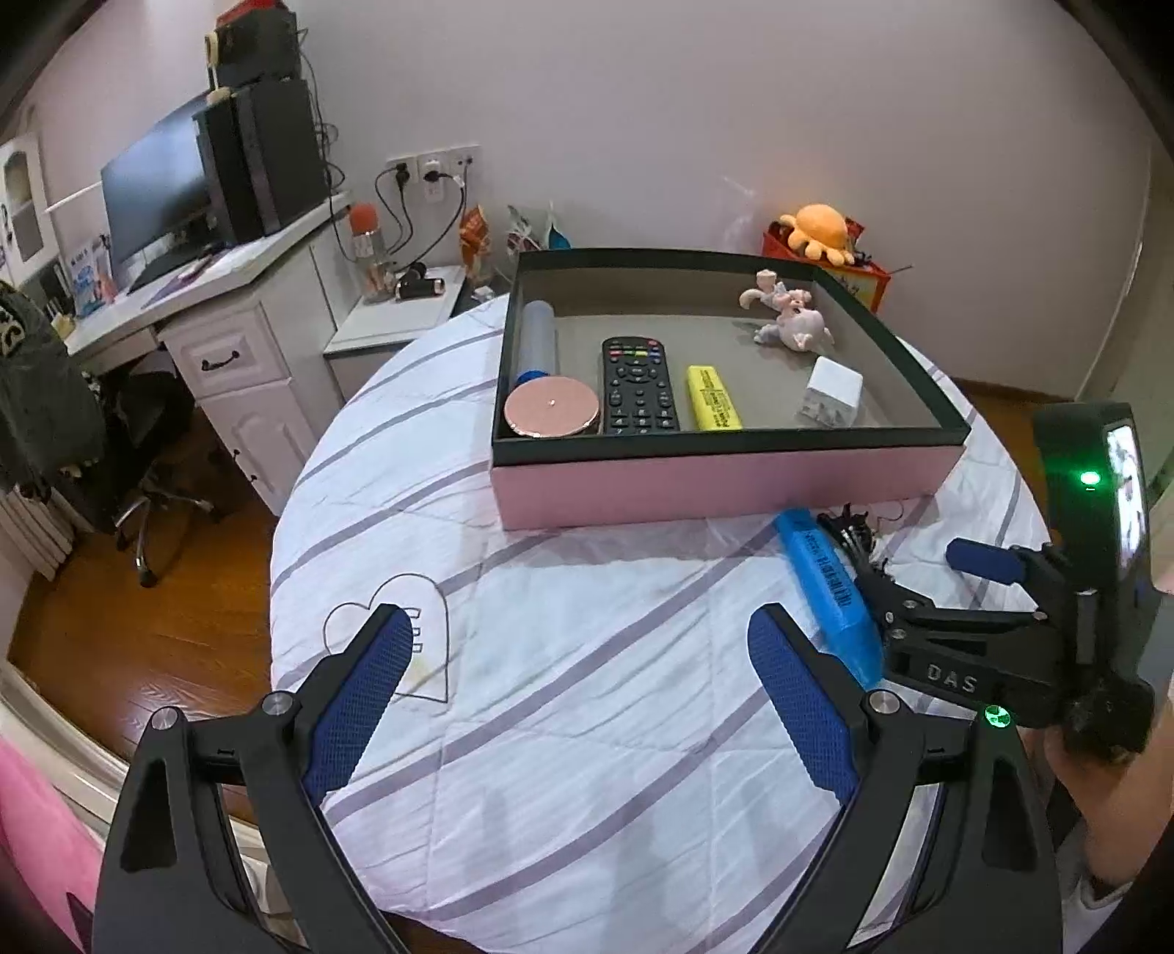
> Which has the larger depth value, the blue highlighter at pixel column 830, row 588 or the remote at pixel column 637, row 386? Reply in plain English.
Given the blue highlighter at pixel column 830, row 588 and the remote at pixel column 637, row 386, the farther one from the lens is the remote.
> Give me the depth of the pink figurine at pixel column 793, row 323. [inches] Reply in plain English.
From the viewpoint of this photo, the pink figurine at pixel column 793, row 323 is 12.1 inches away.
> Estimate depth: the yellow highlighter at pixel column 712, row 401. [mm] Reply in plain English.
From where the picture was taken, the yellow highlighter at pixel column 712, row 401 is about 265 millimetres away.
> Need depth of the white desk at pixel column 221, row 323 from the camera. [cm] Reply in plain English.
From where the picture was taken, the white desk at pixel column 221, row 323 is about 62.1 centimetres away.
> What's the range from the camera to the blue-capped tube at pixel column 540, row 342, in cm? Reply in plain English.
The distance between the lens and the blue-capped tube at pixel column 540, row 342 is 29.7 centimetres.
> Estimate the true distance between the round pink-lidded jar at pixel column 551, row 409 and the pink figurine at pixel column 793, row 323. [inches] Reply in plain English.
From the round pink-lidded jar at pixel column 551, row 409 to the pink figurine at pixel column 793, row 323 it is 9.0 inches.
